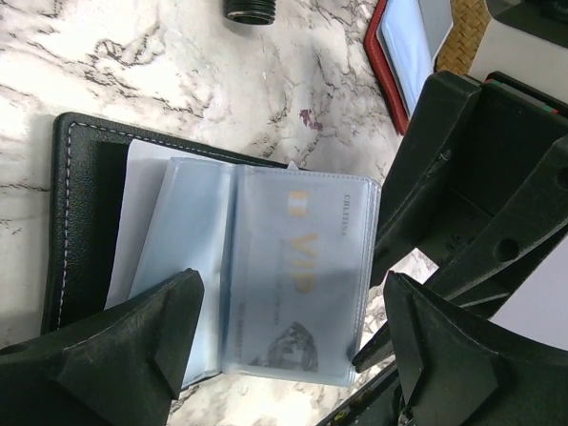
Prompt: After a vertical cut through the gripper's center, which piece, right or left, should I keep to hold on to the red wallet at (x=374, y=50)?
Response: right

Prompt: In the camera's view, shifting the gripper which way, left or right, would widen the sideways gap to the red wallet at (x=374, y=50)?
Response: left

